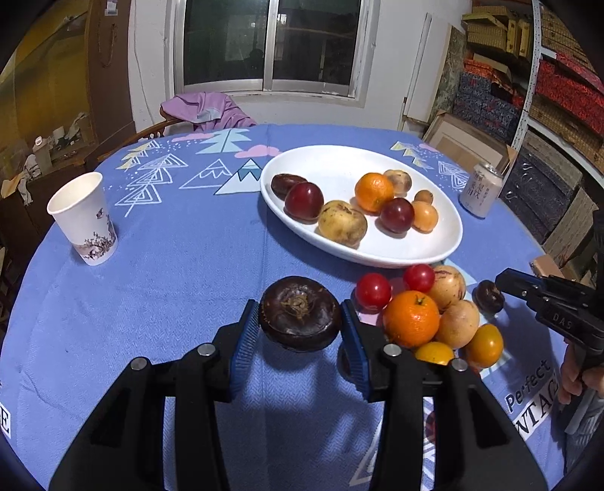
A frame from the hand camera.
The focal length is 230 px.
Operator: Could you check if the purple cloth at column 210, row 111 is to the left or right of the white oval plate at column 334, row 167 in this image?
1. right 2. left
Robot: 2.
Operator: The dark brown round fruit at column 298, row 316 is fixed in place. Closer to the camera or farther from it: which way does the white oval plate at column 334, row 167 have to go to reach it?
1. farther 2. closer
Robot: 2.
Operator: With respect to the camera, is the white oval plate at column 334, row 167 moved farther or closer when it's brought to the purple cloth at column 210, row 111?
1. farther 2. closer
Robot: 1.
